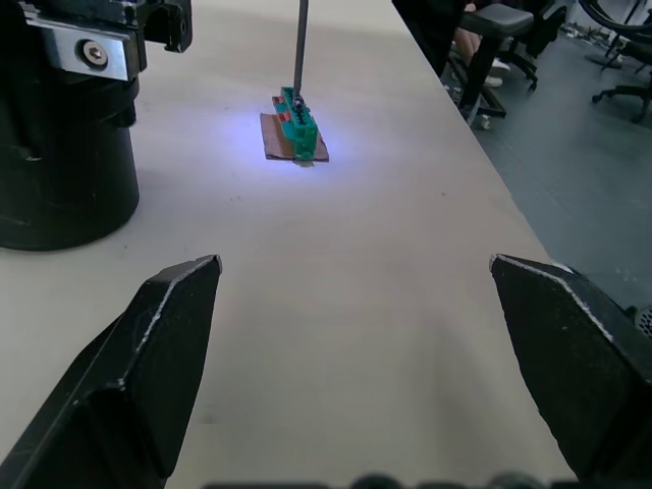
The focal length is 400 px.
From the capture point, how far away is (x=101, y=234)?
123mm

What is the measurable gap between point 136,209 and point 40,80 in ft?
0.184

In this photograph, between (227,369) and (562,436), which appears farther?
(227,369)

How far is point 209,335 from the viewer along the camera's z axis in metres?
0.093

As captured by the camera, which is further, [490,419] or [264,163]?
[264,163]

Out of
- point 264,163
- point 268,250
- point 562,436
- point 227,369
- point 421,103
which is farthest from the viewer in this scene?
point 421,103

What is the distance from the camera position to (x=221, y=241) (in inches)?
5.13

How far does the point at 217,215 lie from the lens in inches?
5.52

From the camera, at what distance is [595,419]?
0.207 feet

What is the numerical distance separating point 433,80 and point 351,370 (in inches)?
9.80

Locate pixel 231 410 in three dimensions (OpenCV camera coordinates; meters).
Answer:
(-0.021, 0.037, 0.089)

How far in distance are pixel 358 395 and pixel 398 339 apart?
22mm

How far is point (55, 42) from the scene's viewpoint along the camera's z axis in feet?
0.269

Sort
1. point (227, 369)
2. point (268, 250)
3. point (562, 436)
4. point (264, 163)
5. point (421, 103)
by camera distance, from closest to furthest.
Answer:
point (562, 436)
point (227, 369)
point (268, 250)
point (264, 163)
point (421, 103)

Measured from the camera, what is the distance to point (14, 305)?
4.01 inches

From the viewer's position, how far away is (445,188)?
0.177 meters

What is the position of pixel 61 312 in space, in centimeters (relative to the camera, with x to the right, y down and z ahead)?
(-6.8, 1.7, 10.2)

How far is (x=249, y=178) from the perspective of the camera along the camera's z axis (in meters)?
0.159

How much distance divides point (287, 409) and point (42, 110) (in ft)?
0.285

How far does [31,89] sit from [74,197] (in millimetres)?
34

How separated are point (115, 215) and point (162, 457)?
0.274 ft

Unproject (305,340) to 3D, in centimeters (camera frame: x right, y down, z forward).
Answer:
(-0.5, 2.6, 10.7)
